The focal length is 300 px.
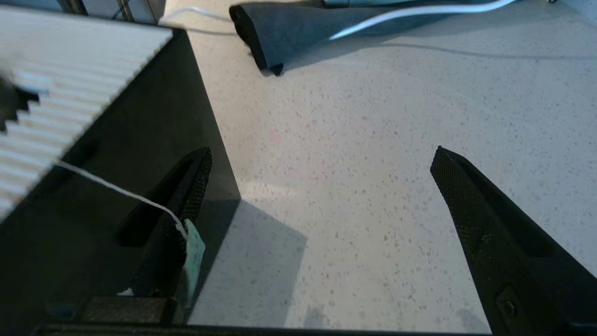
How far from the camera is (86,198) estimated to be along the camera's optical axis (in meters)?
0.109

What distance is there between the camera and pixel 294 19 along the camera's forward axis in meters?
0.350

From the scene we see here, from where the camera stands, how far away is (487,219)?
0.276 ft

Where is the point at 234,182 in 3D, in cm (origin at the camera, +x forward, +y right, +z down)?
(23.0, -5.0, 0.9)

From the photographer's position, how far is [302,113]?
31.1 cm

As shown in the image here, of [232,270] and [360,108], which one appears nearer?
[232,270]

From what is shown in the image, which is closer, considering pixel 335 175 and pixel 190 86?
pixel 190 86

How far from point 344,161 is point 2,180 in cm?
22.5

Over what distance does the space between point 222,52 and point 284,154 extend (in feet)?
0.618

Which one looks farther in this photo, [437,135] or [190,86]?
[437,135]

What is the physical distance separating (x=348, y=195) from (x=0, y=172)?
0.684ft

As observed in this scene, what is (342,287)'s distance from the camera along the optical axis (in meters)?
0.209

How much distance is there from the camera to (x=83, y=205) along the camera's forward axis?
0.355ft

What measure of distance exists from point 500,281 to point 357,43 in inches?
14.11

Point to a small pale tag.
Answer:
[192, 249]

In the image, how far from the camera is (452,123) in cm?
29.6

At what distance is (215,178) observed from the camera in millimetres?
196

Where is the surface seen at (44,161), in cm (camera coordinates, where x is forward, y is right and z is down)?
(9.3, -8.1, -0.3)

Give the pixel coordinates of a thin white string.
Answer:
(112, 186)
